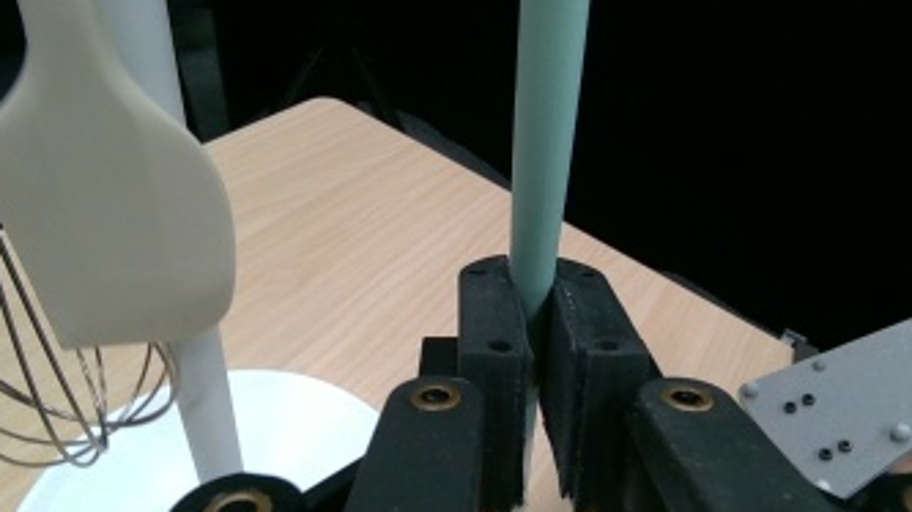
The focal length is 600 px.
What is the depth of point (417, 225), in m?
0.521
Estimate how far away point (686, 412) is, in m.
0.073
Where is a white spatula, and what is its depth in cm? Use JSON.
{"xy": [97, 173], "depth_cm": 11.1}
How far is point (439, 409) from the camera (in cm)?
7.3
